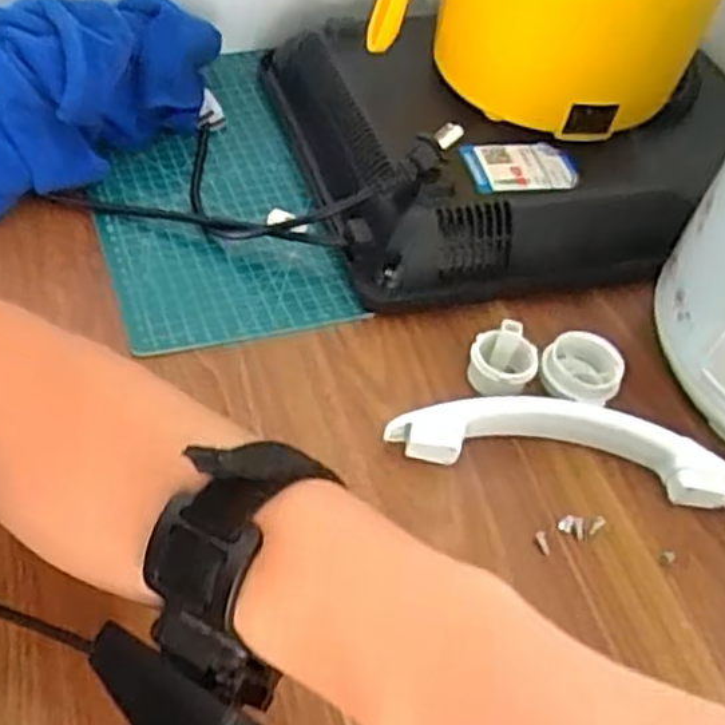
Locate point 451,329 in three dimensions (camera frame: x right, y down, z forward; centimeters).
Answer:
(5.1, -2.0, 52.7)

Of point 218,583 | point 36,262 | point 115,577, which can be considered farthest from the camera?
point 36,262

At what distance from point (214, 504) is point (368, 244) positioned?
29.3cm

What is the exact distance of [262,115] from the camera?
64.6 centimetres

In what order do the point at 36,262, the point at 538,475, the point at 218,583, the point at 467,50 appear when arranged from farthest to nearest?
1. the point at 467,50
2. the point at 36,262
3. the point at 538,475
4. the point at 218,583

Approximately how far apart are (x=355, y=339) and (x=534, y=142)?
0.180m

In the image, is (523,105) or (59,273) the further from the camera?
(523,105)

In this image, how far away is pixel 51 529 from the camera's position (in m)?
0.301

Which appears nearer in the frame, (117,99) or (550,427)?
(550,427)

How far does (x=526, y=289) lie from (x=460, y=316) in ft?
0.158

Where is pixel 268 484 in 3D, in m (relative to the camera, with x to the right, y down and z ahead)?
(-0.029, 0.037, 0.264)

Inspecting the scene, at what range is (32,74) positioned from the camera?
1.701ft

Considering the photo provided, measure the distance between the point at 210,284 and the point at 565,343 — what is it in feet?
0.684

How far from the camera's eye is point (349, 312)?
52.2 cm

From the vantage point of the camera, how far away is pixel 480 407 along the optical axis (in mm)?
455

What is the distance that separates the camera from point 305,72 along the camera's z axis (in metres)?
0.619

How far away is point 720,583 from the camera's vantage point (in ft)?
1.448

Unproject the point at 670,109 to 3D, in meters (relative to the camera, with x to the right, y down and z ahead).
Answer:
(0.213, -0.179, 0.648)

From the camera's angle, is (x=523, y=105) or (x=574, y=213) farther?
(x=523, y=105)

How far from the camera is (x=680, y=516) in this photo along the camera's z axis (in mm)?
465

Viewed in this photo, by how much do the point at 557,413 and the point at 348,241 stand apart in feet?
0.533

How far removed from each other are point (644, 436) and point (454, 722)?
279mm

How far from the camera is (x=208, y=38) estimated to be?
0.633 metres
